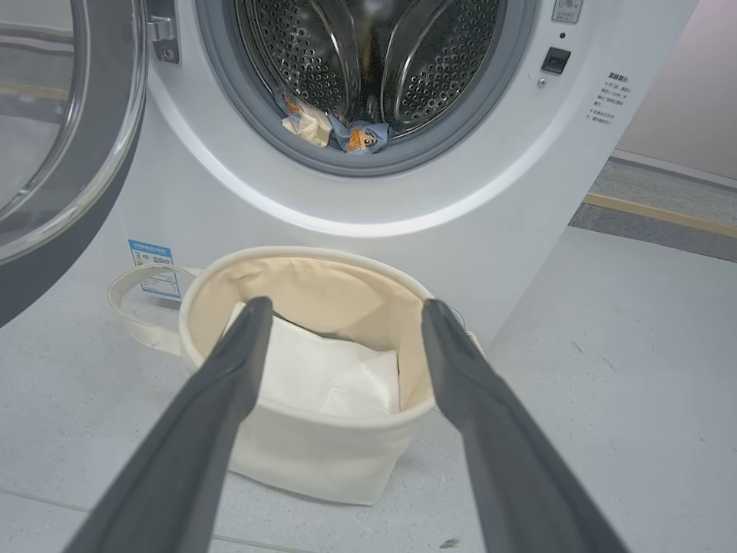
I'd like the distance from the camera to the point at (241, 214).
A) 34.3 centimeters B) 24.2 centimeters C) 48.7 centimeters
C) 48.7 centimeters
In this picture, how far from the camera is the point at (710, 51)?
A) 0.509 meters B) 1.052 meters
B) 1.052 meters
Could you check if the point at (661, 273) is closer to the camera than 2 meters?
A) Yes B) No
A) Yes
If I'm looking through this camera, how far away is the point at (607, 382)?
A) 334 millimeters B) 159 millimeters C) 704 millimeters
C) 704 millimeters
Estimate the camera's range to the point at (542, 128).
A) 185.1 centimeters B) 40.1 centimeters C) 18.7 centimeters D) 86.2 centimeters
B) 40.1 centimeters
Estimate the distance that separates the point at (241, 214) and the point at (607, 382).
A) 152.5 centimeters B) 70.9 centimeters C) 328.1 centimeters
B) 70.9 centimeters
